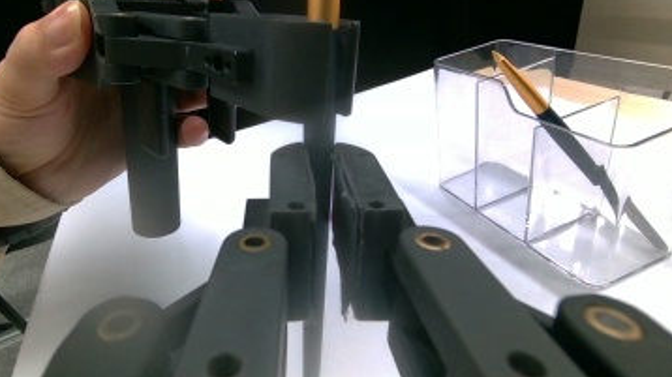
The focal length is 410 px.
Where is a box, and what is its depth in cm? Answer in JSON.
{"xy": [594, 216], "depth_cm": 19.0}
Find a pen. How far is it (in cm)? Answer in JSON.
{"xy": [552, 122], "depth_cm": 20.0}
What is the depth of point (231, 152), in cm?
44.8
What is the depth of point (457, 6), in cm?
112.1
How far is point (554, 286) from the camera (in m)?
0.22
